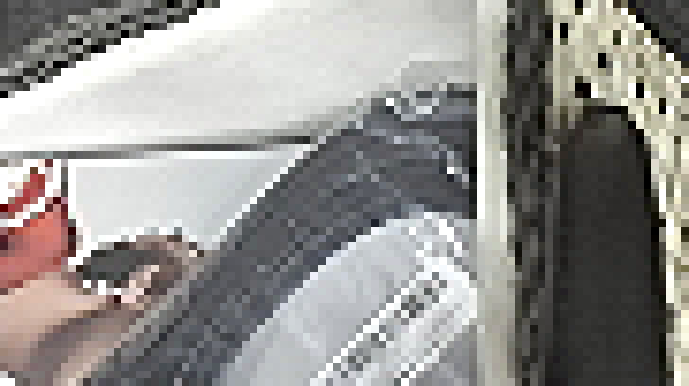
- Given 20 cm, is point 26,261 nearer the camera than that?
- No.
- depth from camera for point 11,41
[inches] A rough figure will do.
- 28 in or so.
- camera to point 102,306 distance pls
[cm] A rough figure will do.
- Somewhere near 31 cm.
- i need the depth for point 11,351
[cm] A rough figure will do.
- 32 cm.
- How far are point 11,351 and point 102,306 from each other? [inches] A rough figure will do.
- I'd say 2 in.
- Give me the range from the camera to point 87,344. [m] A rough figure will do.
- Looks like 0.31 m.
